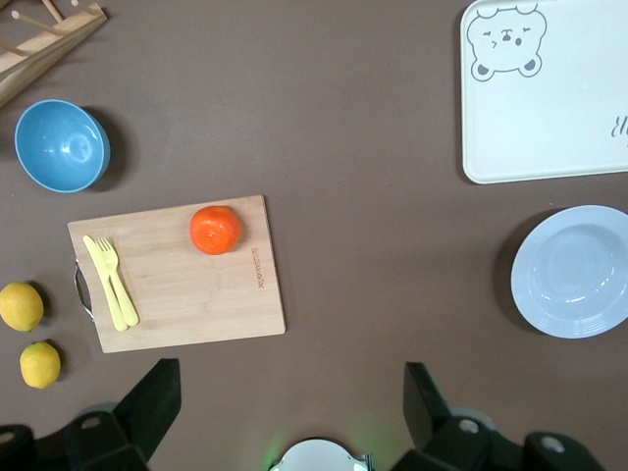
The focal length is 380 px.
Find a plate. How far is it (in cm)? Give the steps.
Location: (570, 269)
Edge pixels: (569, 209), (569, 338)
Apparent span = 338 − 209 = 129 px
Real span ≈ 21.7 cm
Distance = focal length × real span ÷ apparent span = 380 × 21.7 ÷ 129 = 63.9 cm
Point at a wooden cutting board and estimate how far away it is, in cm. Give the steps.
Location: (192, 296)
Edge pixels: (89, 290), (273, 263)
Apparent span = √((273 − 89)² + (290 − 263)²) = 186 px
Real span ≈ 32.2 cm
Distance = focal length × real span ÷ apparent span = 380 × 32.2 ÷ 186 = 65.8 cm
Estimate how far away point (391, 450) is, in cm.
71.1
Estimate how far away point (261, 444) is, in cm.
71.6
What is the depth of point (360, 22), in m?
0.565
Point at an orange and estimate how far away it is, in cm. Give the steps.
Location: (214, 225)
Edge pixels: (189, 230), (240, 230)
Apparent span = 240 − 189 = 51 px
Real span ≈ 7.5 cm
Distance = focal length × real span ÷ apparent span = 380 × 7.5 ÷ 51 = 55.9 cm
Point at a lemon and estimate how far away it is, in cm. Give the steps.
Location: (21, 299)
Edge pixels: (22, 283), (22, 331)
Apparent span = 331 − 283 = 48 px
Real span ≈ 8.0 cm
Distance = focal length × real span ÷ apparent span = 380 × 8.0 ÷ 48 = 63.3 cm
